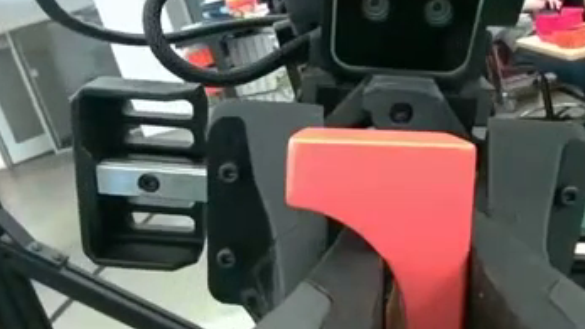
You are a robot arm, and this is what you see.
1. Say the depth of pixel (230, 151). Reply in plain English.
Looks like 0.15 m.
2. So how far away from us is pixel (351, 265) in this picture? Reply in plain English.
Maybe 0.08 m.
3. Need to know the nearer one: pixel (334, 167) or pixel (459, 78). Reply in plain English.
Pixel (334, 167) is in front.
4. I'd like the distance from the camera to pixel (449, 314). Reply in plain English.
Around 0.08 m.
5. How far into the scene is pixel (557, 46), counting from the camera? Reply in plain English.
Looks like 2.17 m.
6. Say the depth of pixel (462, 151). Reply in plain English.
Close to 0.08 m.
